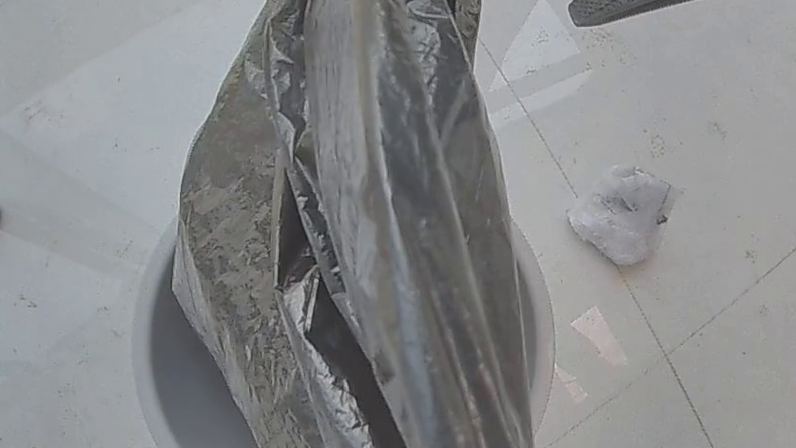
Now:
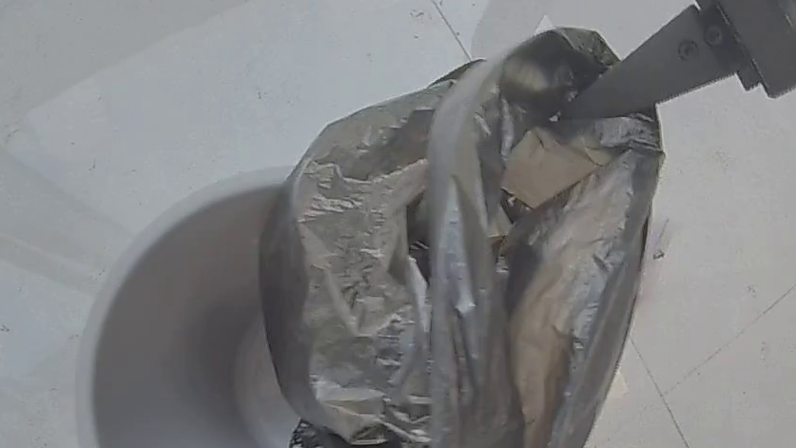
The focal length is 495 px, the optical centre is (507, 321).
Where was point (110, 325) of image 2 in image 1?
[166, 282]
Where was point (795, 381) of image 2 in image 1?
[792, 342]
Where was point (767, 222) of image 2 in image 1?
[764, 189]
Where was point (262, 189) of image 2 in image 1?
moved
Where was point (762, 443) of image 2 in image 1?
[761, 401]
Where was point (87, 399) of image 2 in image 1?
[145, 351]
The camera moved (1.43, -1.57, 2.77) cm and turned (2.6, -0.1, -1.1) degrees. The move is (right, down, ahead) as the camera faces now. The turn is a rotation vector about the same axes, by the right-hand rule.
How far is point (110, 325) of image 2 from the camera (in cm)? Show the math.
Match in image 1: (166, 282)
Lens distortion: too large to triangulate
Depth by eye ≈ 19.8 cm
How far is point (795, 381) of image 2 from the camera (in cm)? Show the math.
Match in image 1: (792, 342)
Lens distortion: too large to triangulate
Depth by eye ≈ 62.1 cm
